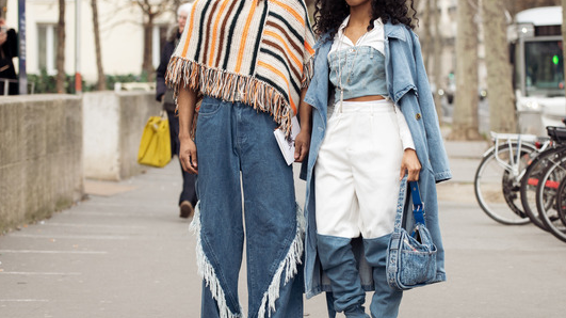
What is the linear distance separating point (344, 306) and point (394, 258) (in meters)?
0.37

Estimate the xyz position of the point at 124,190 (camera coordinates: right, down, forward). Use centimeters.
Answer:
(-189, 37, 1422)

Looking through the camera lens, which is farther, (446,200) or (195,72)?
(446,200)

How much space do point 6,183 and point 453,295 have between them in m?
4.09

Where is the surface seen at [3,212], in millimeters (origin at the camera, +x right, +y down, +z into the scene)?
(-2254, 434, 9683)

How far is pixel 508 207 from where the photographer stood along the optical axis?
11344mm

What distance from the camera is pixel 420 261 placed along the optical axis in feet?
16.7

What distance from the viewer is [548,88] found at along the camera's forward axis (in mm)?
23340

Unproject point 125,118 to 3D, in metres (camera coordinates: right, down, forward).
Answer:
(-2.06, -0.52, 15.60)

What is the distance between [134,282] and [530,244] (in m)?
3.59

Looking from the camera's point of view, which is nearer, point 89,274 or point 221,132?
point 221,132

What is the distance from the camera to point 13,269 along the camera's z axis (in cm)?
819

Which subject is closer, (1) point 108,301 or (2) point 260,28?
(2) point 260,28

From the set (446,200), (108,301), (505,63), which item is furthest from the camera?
(505,63)

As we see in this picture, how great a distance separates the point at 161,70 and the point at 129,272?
148 inches

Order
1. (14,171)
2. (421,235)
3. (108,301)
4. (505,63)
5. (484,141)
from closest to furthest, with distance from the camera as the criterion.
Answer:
(421,235) < (108,301) < (14,171) < (505,63) < (484,141)

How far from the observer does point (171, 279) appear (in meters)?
7.92

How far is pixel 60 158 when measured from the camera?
11492mm

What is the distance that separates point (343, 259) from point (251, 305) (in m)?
0.51

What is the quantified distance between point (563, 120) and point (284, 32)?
4858 millimetres

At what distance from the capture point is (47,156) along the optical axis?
11.0 metres

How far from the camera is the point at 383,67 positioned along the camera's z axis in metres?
5.32

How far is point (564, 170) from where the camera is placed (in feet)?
30.9
